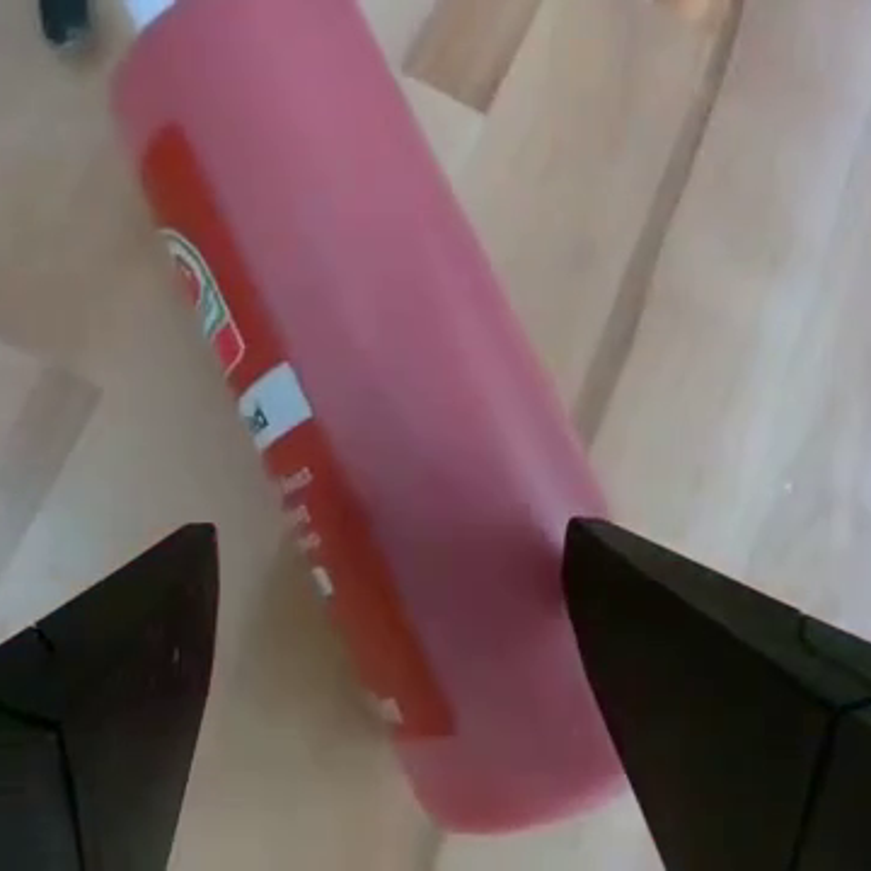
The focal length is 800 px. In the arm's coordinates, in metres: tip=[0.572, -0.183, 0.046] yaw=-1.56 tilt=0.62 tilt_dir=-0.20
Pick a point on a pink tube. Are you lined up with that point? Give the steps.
Pink tube: pixel (349, 412)
Spot straight below the gripper: (386, 577)
Error right in the image: about -0.007 m
Error up in the image: about 0.024 m
Image right, in the arm's axes = (cos(yaw), sin(yaw)) = (cos(-1.56), sin(-1.56)) = (0.011, -1.000)
Image up, in the arm's axes = (-sin(yaw), cos(yaw)) = (1.000, 0.011)
Move = error right * image right + error up * image up = -0.007 * (0.011, -1.000) + 0.024 * (1.000, 0.011) = (0.024, 0.007) m
New position = tip + move = (0.572, -0.183) + (0.024, 0.007) = (0.596, -0.176) m
Length of the move = sqrt(0.024^2 + 0.007^2) = 0.025 m
Lined up (within 0.02 m)? 0.025 >= 0.02, so no
